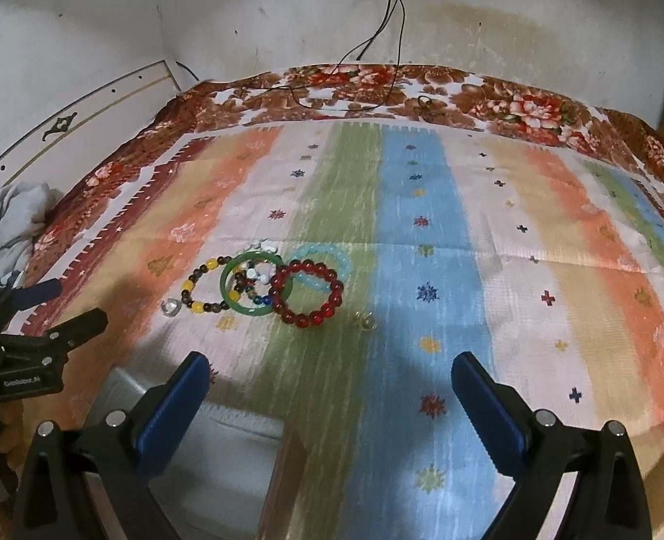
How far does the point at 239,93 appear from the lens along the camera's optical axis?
2.719ft

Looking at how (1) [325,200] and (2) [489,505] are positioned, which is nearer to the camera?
(2) [489,505]

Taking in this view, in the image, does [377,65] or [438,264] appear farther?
[377,65]

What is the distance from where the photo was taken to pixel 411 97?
0.728 m

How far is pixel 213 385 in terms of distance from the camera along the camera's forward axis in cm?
22.9

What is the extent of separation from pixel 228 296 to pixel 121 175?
569 mm

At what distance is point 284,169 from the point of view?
0.486 m

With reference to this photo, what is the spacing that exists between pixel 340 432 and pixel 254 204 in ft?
1.085

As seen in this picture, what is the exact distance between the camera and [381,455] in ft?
0.596

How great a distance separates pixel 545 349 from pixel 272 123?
0.717m

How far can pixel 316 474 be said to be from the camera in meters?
0.175

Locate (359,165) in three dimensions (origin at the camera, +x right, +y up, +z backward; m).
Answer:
(0.047, 0.176, -0.477)

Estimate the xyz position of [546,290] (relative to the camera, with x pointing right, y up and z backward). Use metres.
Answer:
(0.240, -0.022, -0.269)

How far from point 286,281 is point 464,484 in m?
0.250

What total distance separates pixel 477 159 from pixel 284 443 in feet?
1.798

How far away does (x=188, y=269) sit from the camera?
0.333 m

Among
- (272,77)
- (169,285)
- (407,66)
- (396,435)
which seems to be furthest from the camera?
(272,77)

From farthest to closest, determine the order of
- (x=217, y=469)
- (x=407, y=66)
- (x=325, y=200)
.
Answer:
(x=407, y=66) > (x=325, y=200) > (x=217, y=469)

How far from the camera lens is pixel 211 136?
66.6 centimetres

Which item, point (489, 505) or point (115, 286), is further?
point (115, 286)

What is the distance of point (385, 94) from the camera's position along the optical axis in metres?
0.746

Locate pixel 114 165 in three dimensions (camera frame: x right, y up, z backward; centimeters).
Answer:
(-60.0, 28.9, -61.6)

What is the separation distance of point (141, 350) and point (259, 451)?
198 millimetres
